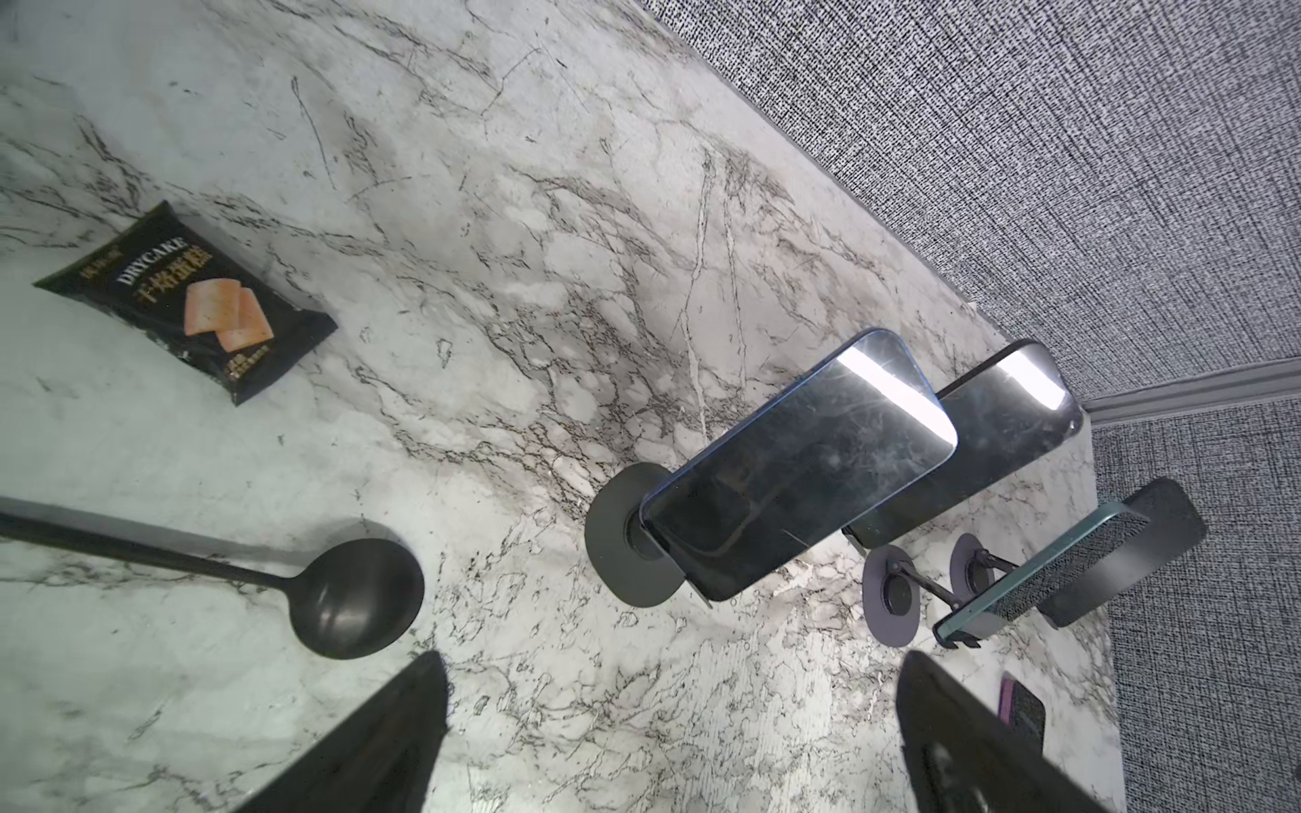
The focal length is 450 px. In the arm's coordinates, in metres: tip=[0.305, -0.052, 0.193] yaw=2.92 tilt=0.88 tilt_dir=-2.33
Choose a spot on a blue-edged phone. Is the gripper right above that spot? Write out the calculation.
Blue-edged phone: pixel (794, 471)
Where the gripper would land: (488, 593)
Error right in the image: about 0.107 m
Error up in the image: about 0.054 m
Image right, in the arm's axes = (cos(yaw), sin(yaw)) = (cos(2.92), sin(2.92)) = (-0.976, 0.220)
Image up, in the arm's axes = (-sin(yaw), cos(yaw)) = (-0.220, -0.976)
Move = error right * image right + error up * image up = 0.107 * (-0.976, 0.220) + 0.054 * (-0.220, -0.976) = (-0.116, -0.029) m
Target = tip + move = (0.305, -0.052) + (-0.116, -0.029) = (0.189, -0.081) m
Length of the move = sqrt((-0.116)^2 + (-0.029)^2) = 0.120 m
Lined up (within 0.02 m)? 0.120 >= 0.02, so no
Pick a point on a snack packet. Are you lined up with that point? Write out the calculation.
Snack packet: pixel (191, 302)
Where the gripper would land: (488, 593)
Error right in the image: about -0.131 m
Error up in the image: about 0.113 m
Image right, in the arm's axes = (cos(yaw), sin(yaw)) = (cos(2.92), sin(2.92)) = (-0.976, 0.220)
Image up, in the arm's axes = (-sin(yaw), cos(yaw)) = (-0.220, -0.976)
Move = error right * image right + error up * image up = -0.131 * (-0.976, 0.220) + 0.113 * (-0.220, -0.976) = (0.103, -0.139) m
Target = tip + move = (0.305, -0.052) + (0.103, -0.139) = (0.408, -0.191) m
Length of the move = sqrt(0.103^2 + (-0.139)^2) = 0.173 m
Lined up (within 0.02 m)? 0.173 >= 0.02, so no
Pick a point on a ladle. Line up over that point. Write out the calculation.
Ladle: pixel (359, 597)
Where the gripper would land: (488, 593)
Error right in the image: about -0.058 m
Error up in the image: about 0.002 m
Image right, in the arm's axes = (cos(yaw), sin(yaw)) = (cos(2.92), sin(2.92)) = (-0.976, 0.220)
Image up, in the arm's axes = (-sin(yaw), cos(yaw)) = (-0.220, -0.976)
Move = error right * image right + error up * image up = -0.058 * (-0.976, 0.220) + 0.002 * (-0.220, -0.976) = (0.056, -0.015) m
Target = tip + move = (0.305, -0.052) + (0.056, -0.015) = (0.361, -0.067) m
Length of the move = sqrt(0.056^2 + (-0.015)^2) = 0.058 m
Lined up before the move (within 0.02 m)? 0.058 >= 0.02, so no
